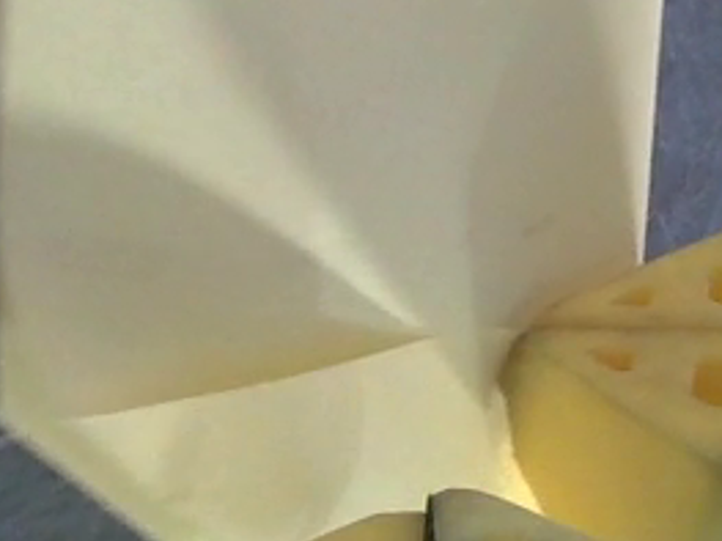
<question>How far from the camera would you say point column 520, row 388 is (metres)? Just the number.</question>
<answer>0.133</answer>
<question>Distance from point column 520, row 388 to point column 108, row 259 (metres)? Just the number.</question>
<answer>0.059</answer>
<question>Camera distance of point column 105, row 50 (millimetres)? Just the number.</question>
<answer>89</answer>
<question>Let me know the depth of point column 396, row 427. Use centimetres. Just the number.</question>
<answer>12.4</answer>
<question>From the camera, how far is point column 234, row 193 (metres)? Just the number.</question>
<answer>0.101</answer>
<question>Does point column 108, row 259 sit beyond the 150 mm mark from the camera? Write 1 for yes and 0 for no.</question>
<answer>0</answer>
